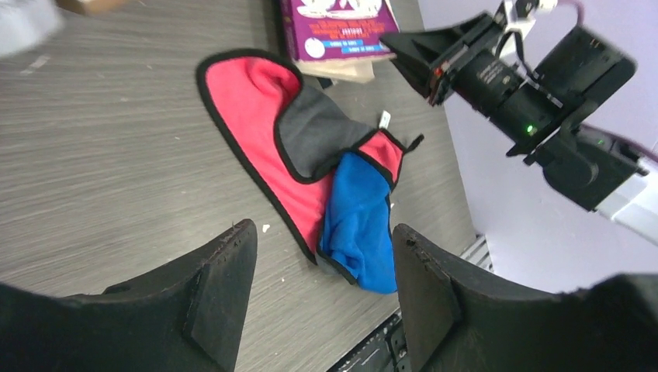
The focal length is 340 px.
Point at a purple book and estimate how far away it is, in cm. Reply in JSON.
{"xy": [334, 27], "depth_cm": 39.2}
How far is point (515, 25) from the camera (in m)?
0.381
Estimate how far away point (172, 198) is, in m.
0.313
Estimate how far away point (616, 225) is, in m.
0.597
